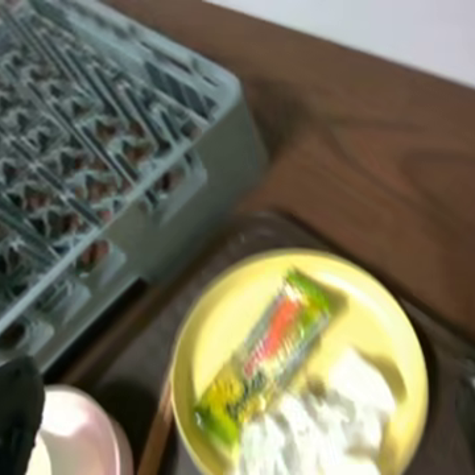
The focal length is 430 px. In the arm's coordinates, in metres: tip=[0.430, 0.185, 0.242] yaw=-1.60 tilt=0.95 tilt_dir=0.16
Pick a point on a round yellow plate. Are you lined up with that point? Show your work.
Round yellow plate: pixel (371, 329)
Going straight down, the gripper lands at: (323, 445)
Offset right in the picture ≈ 0.042 m
Offset up in the picture ≈ 0.080 m
Picture right, in the arm's axes = (cos(yaw), sin(yaw)) = (cos(-1.60), sin(-1.60)) = (-0.029, -1.000)
Picture up, in the arm's axes = (-sin(yaw), cos(yaw)) = (1.000, -0.029)
Move = offset right × picture right + offset up × picture up = 0.042 × (-0.029, -1.000) + 0.080 × (1.000, -0.029) = (0.079, -0.044) m
New position = tip + move = (0.430, 0.185) + (0.079, -0.044) = (0.509, 0.141) m
Length of the move = √(0.079² + (-0.044)²) = 0.090 m
Lined up (within 0.02 m)? 0.090 ≥ 0.02, so no
